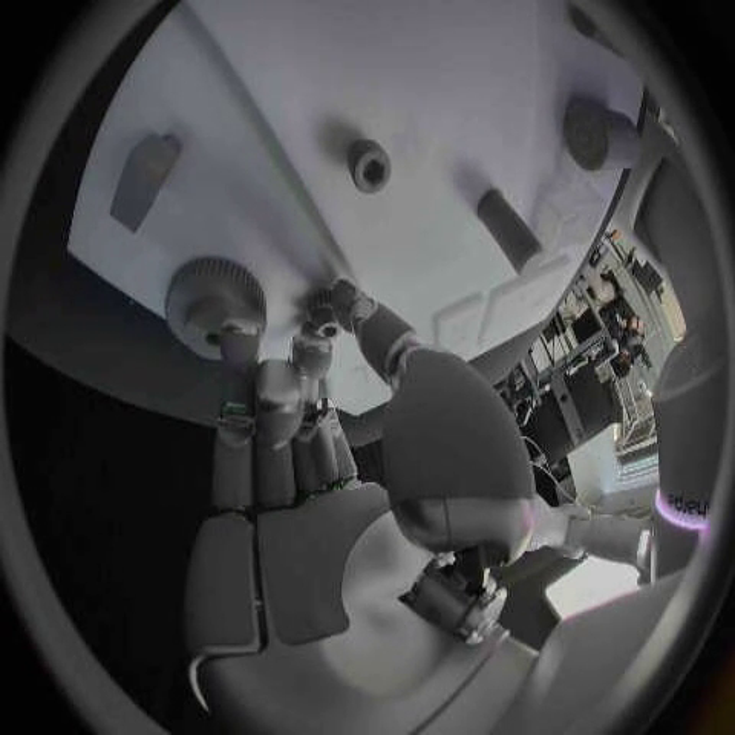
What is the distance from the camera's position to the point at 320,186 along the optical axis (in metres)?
0.06

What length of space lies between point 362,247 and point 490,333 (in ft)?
0.76

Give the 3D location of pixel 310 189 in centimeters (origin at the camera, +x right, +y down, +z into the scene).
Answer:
(-1.9, -5.2, 6.4)

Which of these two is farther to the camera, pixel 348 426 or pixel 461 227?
pixel 348 426

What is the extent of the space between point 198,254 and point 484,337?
304mm

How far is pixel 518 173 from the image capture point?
0.07 m

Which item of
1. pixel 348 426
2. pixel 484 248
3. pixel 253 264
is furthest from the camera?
pixel 348 426

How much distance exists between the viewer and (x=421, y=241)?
0.10 metres

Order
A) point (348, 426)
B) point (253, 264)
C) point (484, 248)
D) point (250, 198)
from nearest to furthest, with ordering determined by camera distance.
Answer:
point (250, 198) < point (253, 264) < point (484, 248) < point (348, 426)

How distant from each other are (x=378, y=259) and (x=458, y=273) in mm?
68

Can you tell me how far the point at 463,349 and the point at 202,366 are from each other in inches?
11.84

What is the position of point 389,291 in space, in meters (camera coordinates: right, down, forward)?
(0.018, -0.038, 0.127)

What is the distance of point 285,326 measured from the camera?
14.0cm

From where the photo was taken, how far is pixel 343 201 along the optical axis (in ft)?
0.23

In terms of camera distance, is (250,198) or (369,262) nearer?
(250,198)

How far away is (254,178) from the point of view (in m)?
0.06

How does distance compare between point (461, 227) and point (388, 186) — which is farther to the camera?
point (461, 227)

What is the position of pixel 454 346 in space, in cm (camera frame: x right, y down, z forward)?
(11.4, -2.0, 23.9)

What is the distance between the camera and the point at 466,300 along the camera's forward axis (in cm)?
17.3

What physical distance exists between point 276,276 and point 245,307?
0.072 feet

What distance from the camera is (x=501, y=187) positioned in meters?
0.08

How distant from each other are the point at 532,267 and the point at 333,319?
0.355 feet

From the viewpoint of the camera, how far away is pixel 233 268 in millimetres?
87
